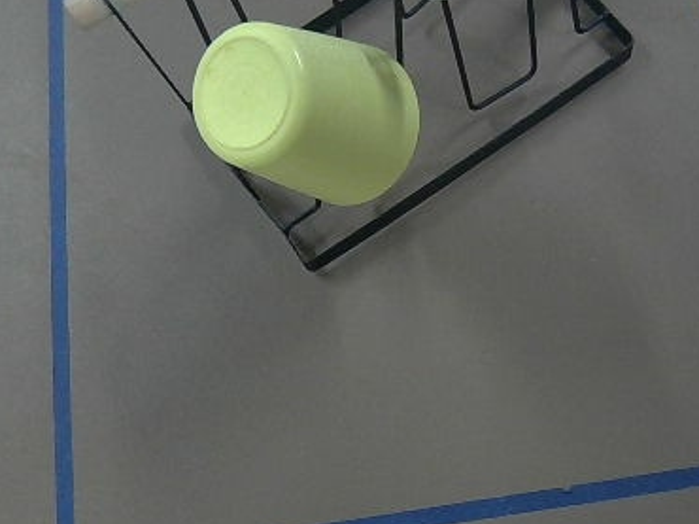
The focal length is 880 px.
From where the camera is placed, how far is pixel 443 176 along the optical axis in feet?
1.635

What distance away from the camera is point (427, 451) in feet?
1.493

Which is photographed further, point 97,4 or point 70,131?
point 70,131

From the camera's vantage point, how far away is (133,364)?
50.6cm

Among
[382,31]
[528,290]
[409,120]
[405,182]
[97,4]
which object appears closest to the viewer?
[97,4]

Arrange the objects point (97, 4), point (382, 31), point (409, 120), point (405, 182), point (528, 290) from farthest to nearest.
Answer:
point (382, 31) → point (405, 182) → point (528, 290) → point (409, 120) → point (97, 4)

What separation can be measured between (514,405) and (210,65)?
228mm

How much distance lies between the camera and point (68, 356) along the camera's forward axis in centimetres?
51.6

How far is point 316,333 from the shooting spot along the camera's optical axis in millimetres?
489

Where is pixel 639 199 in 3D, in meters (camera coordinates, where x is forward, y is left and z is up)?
(0.474, -0.159, 0.035)

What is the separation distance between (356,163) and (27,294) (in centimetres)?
24.7

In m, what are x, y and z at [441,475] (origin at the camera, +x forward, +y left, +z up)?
(0.450, -0.048, -0.111)

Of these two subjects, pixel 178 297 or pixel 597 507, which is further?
pixel 178 297

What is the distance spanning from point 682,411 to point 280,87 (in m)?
0.258

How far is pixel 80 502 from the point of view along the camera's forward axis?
48.7cm

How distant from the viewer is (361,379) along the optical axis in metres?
0.475

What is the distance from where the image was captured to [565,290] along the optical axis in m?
0.467

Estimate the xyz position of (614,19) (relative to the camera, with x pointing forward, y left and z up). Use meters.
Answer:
(0.503, -0.153, 0.139)

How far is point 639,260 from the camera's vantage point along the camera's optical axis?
463 millimetres

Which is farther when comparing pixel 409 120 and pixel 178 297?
pixel 178 297

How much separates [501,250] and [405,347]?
0.075m

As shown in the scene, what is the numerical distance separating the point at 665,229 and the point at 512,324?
9.8cm

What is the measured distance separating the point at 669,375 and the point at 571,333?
0.055 m
